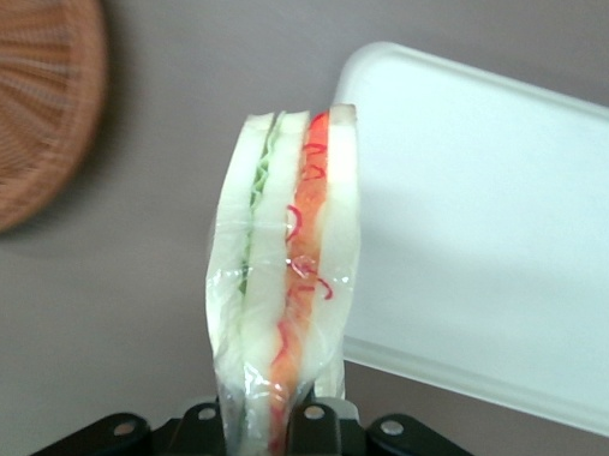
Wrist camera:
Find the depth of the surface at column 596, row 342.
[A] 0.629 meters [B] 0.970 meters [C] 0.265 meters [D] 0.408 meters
D
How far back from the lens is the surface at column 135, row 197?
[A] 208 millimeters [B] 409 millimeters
B
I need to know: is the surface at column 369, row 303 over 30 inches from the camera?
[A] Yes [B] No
B
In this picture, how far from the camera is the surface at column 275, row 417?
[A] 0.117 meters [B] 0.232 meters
A
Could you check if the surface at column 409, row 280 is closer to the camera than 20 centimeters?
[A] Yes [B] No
B
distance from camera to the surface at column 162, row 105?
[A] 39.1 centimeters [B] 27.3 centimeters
A
